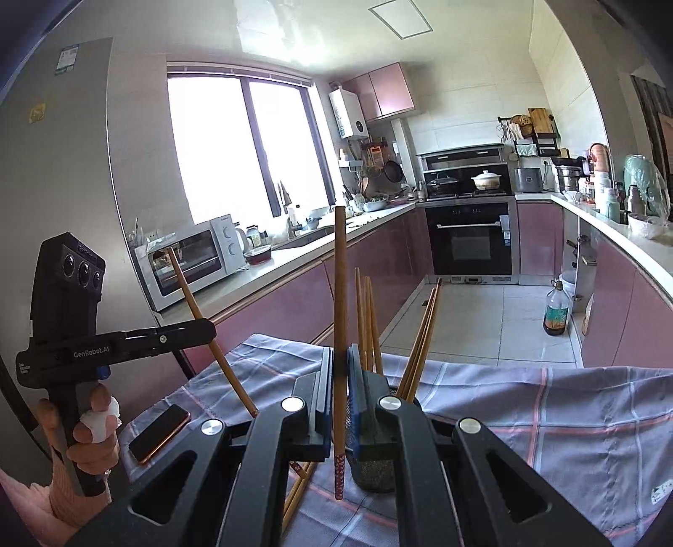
Q: Give a pixel on an oil bottle, and its distance along the optical axis in cm.
A: (556, 312), 116.6 centimeters
Q: distance camera the phone
(Unit: cm)
A: 33.9
Q: What's the 3D distance the surface at (462, 211) to the surface at (317, 113), in cm?
A: 162.9
